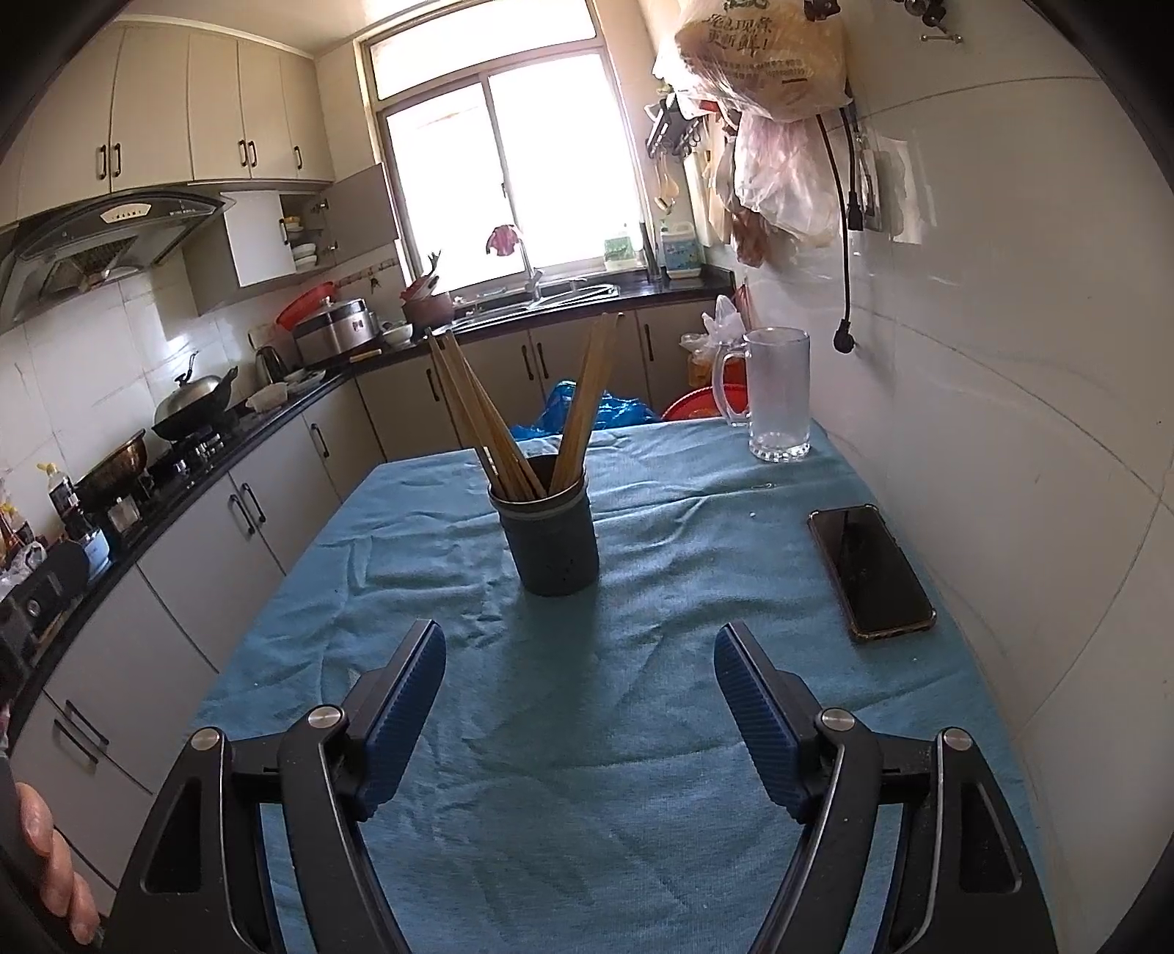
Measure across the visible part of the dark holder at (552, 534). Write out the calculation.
Physical size ≈ 7.2 cm
Edge pixels: (509, 546), (594, 531)
Size in the image = √((594 − 509)² + (546 − 531)²) = 86 px
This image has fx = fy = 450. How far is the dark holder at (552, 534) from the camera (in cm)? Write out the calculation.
Distance from the camera = focal length × physical size / size in the image = 450 × 7.2 / 86 = 37.7 cm
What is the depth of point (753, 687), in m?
0.087
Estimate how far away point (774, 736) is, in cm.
7.4
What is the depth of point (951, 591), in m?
0.423
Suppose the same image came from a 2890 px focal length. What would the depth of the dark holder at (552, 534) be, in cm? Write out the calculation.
Distance from the camera = focal length × physical size / size in the image = 2890 × 7.2 / 86 = 242.0 cm
